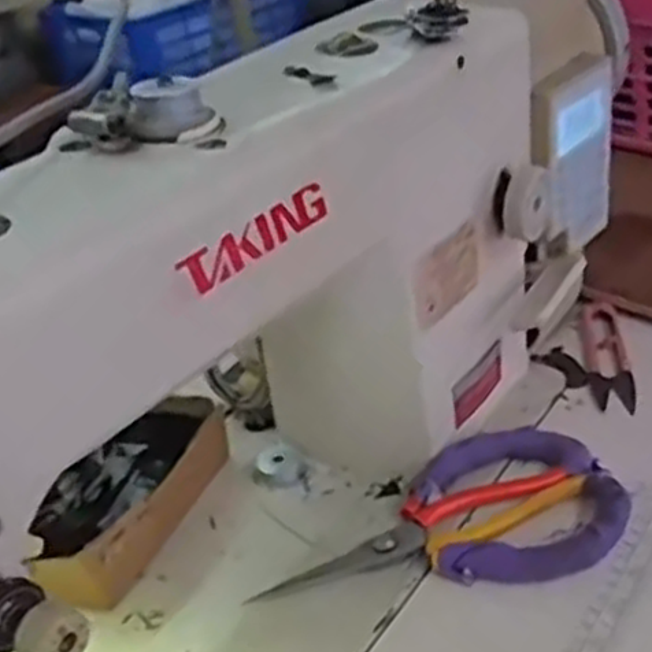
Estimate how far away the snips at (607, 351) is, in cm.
61.7
